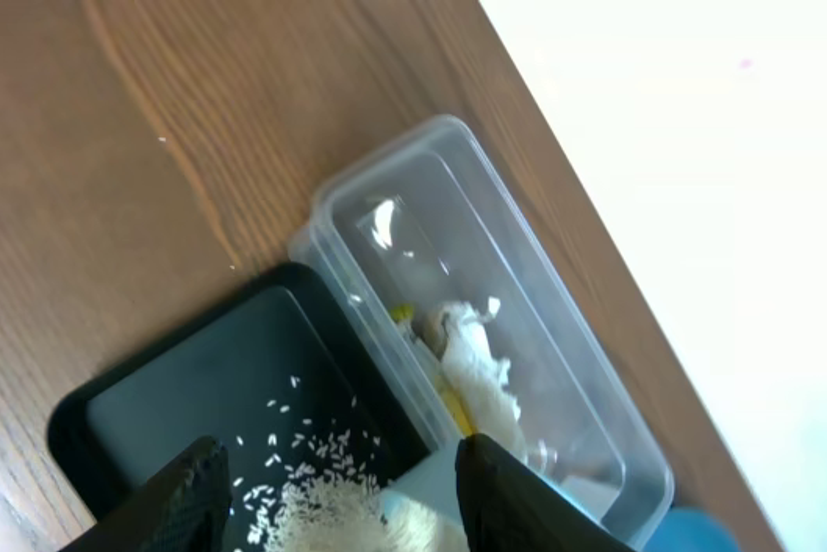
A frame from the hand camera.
The lateral shift required before the jaws line up with the black tray at x=194, y=390 is 10 cm left.
Moving straight along its axis, the tool tip reaches the level of the black tray at x=194, y=390 after 20 cm.
